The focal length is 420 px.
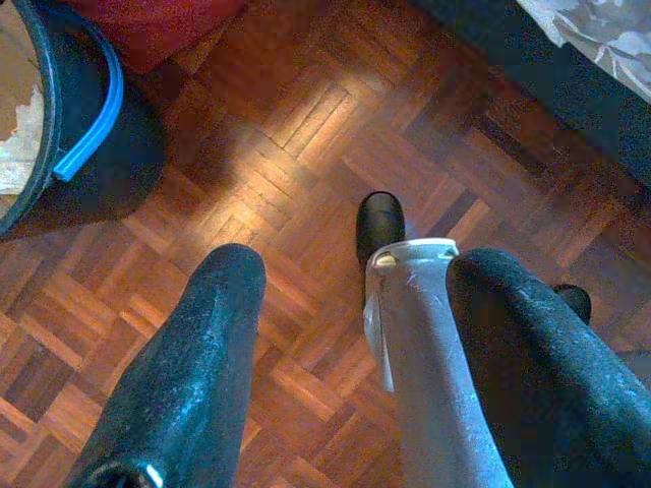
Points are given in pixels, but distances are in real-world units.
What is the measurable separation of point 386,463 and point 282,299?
0.325m

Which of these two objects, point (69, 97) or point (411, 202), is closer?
point (69, 97)

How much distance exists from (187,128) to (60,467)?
2.088ft

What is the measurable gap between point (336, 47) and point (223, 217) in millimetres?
310

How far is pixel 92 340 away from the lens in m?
0.679

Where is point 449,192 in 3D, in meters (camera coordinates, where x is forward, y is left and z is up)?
(0.620, -0.182, 0.078)

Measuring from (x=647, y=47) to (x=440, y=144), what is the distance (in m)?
0.283

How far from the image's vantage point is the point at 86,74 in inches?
14.98

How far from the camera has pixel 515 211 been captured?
615 millimetres

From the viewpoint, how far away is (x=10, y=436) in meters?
0.714

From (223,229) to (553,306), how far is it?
0.612 m

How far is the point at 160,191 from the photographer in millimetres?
643

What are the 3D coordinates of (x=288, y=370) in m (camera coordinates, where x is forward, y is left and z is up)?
(0.672, 0.068, -0.209)

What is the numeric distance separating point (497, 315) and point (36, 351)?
32.65 inches

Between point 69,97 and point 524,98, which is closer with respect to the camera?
point 69,97

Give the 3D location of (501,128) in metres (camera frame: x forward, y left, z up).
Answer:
(0.603, -0.257, 0.171)

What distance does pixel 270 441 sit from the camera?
27.08 inches

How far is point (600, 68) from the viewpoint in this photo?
41.2 centimetres

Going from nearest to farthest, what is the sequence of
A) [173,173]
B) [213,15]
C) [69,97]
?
1. [69,97]
2. [213,15]
3. [173,173]

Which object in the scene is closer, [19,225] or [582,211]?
[19,225]

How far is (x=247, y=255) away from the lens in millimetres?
96

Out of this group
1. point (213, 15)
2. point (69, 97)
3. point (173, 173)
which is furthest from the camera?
point (173, 173)

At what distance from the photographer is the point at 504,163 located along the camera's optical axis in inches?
23.94
